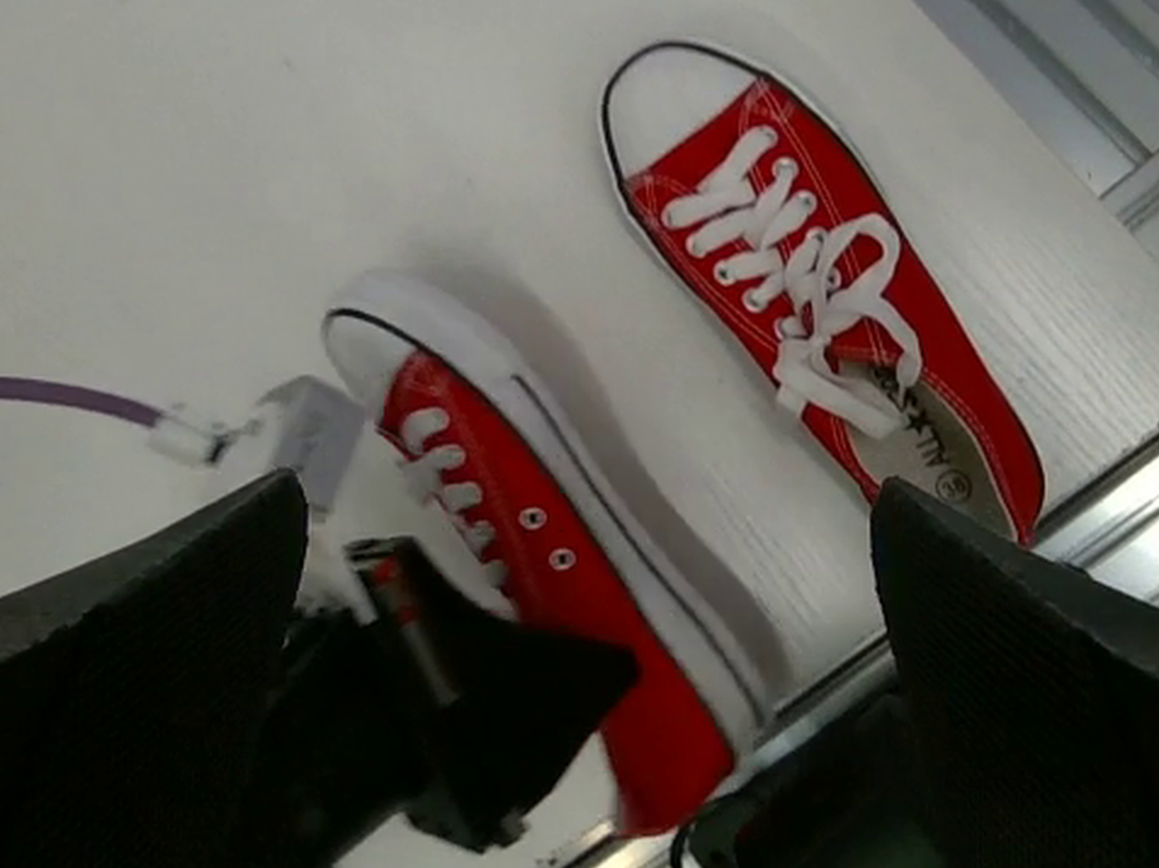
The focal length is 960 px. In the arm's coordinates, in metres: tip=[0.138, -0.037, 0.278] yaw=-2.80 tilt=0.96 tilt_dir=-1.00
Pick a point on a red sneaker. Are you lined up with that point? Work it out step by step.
Red sneaker: pixel (739, 183)
Going straight down, the gripper lands at: (789, 450)
Error right in the picture ~ -0.012 m
Error up in the picture ~ 0.104 m
Picture right, in the arm's axes = (cos(yaw), sin(yaw)) = (cos(-2.80), sin(-2.80)) = (-0.942, -0.335)
Picture up, in the arm's axes = (-sin(yaw), cos(yaw)) = (0.335, -0.942)
Move = error right * picture right + error up * picture up = -0.012 * (-0.942, -0.335) + 0.104 * (0.335, -0.942) = (0.046, -0.094) m
Target = tip + move = (0.138, -0.037) + (0.046, -0.094) = (0.184, -0.131) m
Length of the move = sqrt(0.046**2 + (-0.094)**2) = 0.105 m
Lined up (within 0.02 m)? 0.105 >= 0.02, so no
